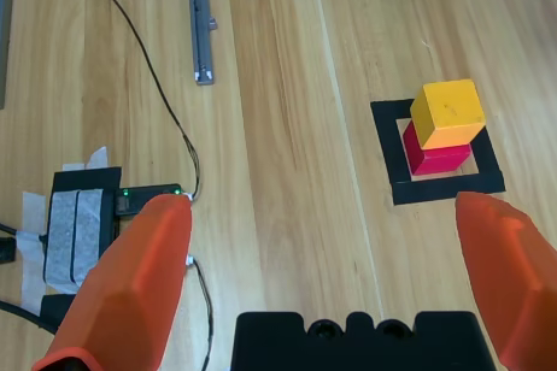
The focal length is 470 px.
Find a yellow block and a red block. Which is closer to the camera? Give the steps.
Yellow block: pixel (446, 112), depth ≈ 35.0 cm
Red block: pixel (424, 162), depth ≈ 39.0 cm
Compare the depths: 35.0 < 39.0
Closer: yellow block
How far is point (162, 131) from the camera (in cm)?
42.0
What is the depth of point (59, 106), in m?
0.423
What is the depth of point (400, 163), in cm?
42.1
